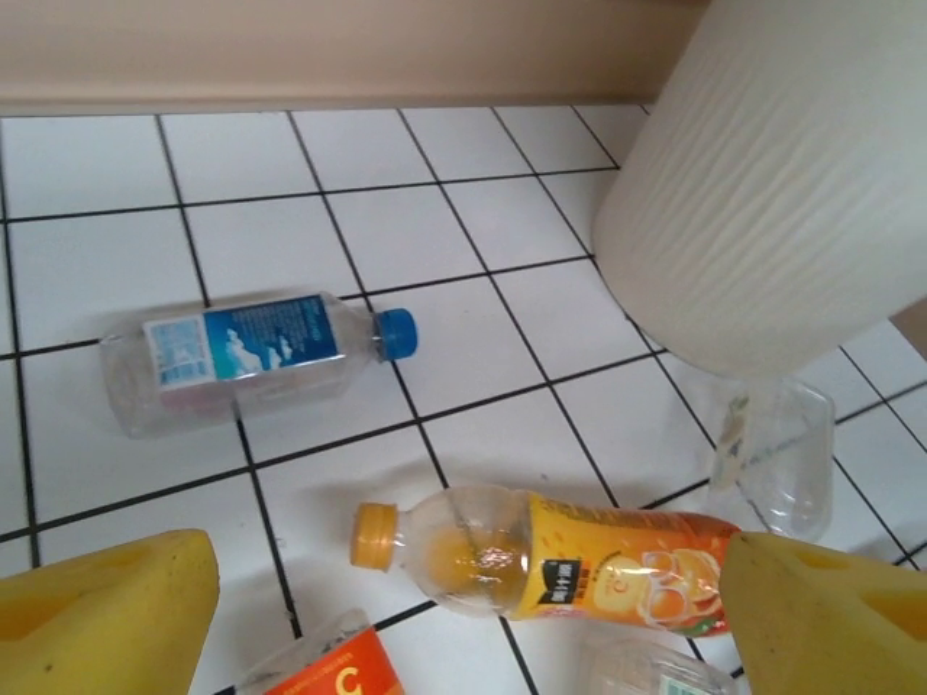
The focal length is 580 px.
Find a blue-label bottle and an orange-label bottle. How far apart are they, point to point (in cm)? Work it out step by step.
Blue-label bottle: at (239, 355), depth ≈ 28.6 cm
Orange-label bottle: at (551, 558), depth ≈ 26.5 cm
Offset across the image ≈ 17.9 cm
Depth offset = 28.6 − 26.5 = 2.1 cm
Distance = √(offset across the image² + depth offset²) = √(17.9² + 2.1²) = 18.0 cm
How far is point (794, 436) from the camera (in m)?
0.367
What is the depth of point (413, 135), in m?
0.506
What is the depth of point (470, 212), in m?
0.471
